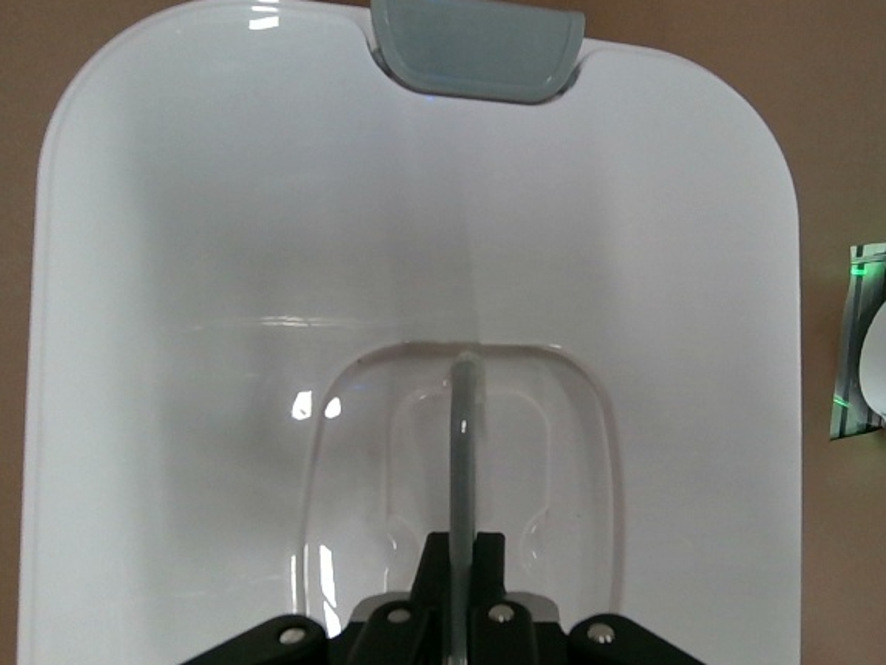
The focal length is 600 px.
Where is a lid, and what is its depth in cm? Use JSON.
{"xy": [234, 273], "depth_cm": 17.9}
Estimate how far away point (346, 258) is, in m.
0.187
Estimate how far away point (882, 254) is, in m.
0.563
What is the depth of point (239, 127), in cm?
17.2
